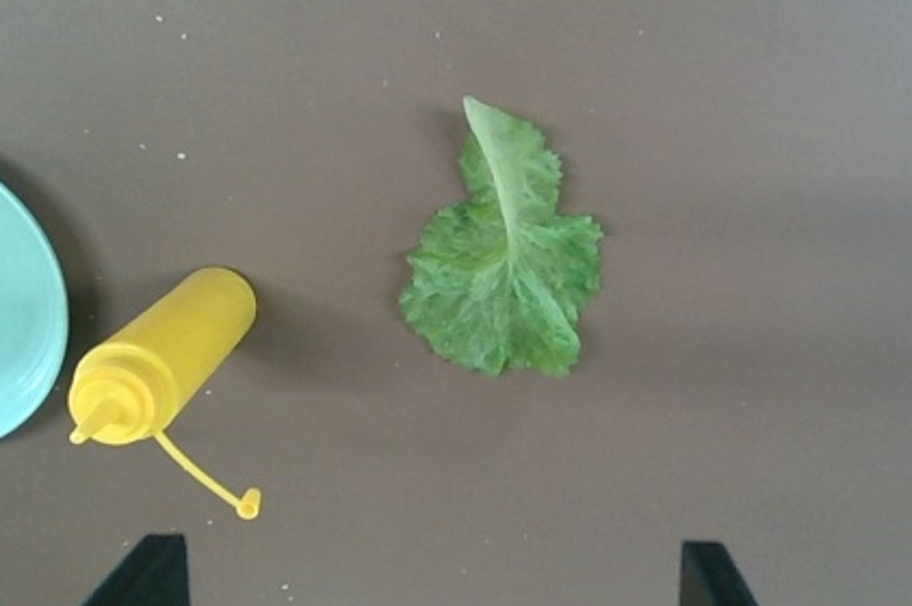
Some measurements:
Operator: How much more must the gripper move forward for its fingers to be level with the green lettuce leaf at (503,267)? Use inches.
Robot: Around 12.7 in forward.
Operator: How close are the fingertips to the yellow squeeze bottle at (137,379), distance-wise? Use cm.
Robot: 24.8 cm from the fingertips.
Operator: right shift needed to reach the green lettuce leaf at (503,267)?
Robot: Yes
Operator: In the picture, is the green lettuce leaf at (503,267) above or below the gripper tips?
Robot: In the picture, the green lettuce leaf at (503,267) is above the gripper tips.
